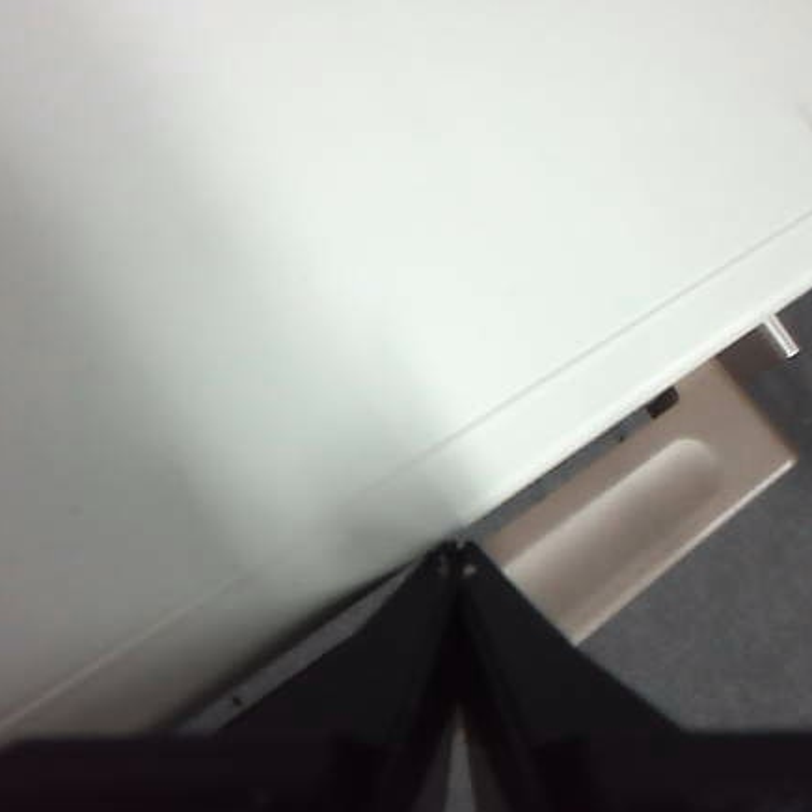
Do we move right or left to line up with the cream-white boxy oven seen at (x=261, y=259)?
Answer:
Going by the photo, left.
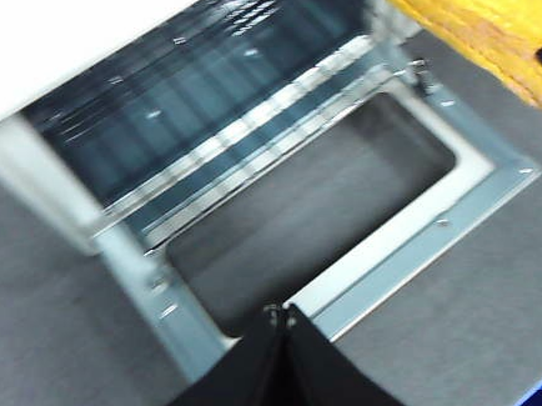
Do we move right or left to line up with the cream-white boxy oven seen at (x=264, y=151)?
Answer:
Going by the photo, left.
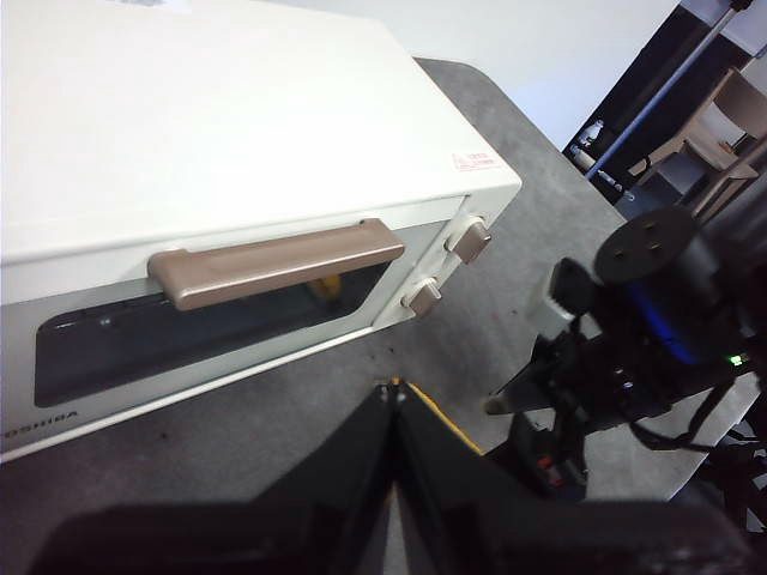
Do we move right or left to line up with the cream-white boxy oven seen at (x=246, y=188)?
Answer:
Going by the photo, left.
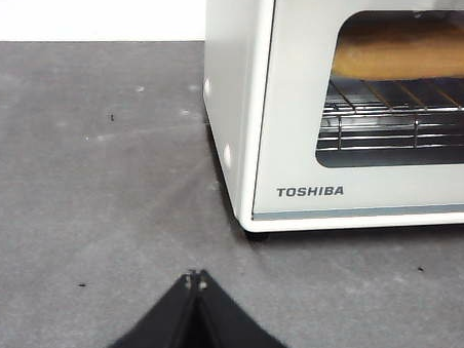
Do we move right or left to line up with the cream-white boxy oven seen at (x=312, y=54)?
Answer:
Going by the photo, right.
